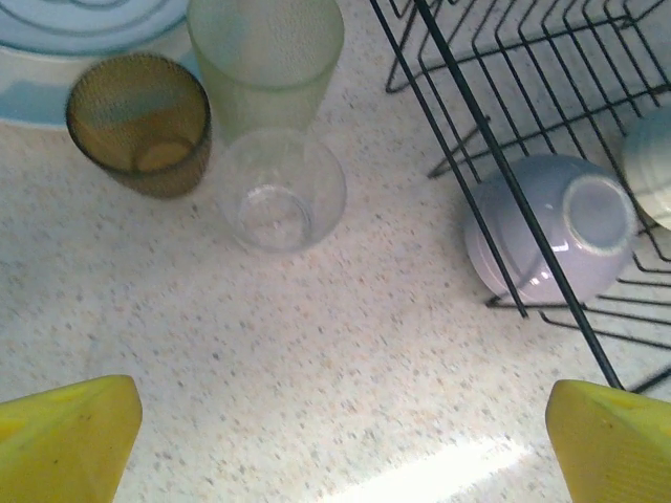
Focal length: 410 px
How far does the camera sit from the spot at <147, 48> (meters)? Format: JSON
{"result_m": 0.274}

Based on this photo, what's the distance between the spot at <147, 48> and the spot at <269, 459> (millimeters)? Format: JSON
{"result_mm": 288}

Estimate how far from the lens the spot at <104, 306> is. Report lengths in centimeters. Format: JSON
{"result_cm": 26.8}

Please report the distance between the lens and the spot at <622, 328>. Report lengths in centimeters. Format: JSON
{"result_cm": 33.7}

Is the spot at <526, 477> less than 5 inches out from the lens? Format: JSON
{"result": false}

